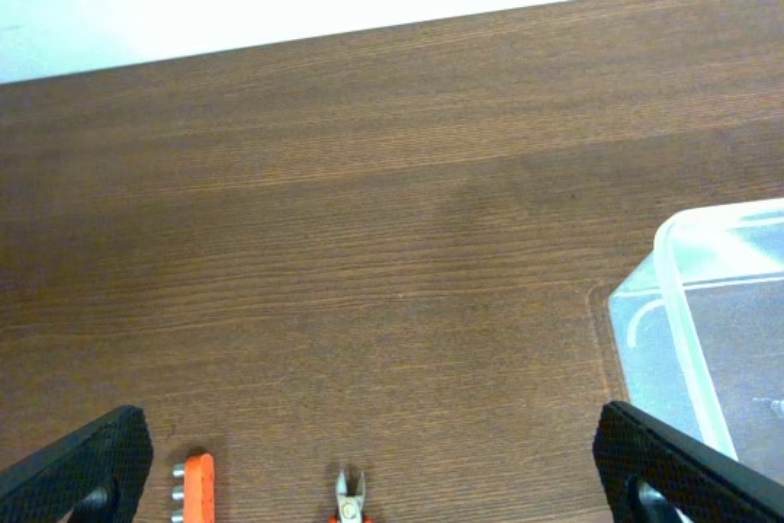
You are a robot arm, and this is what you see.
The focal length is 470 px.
lateral move to align with the container at <725, 305>	right 22.3cm
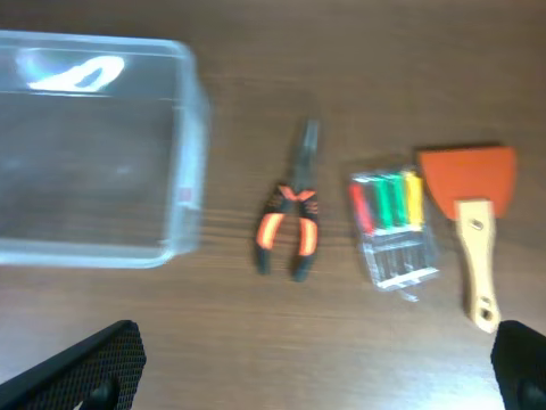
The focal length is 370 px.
lateral move to align with the black-and-orange long-nose pliers at <292, 193>	left 2.4cm
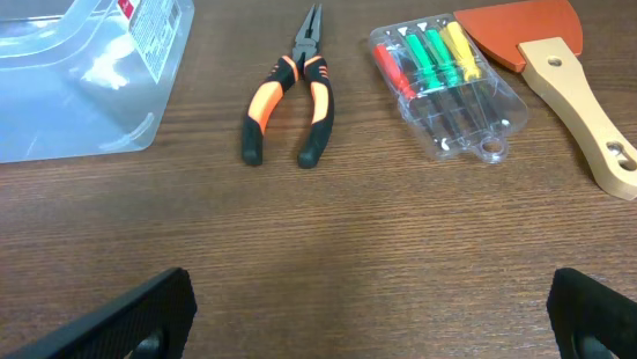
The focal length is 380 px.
lateral move to align with the container at <96, 1>	left 14.3cm
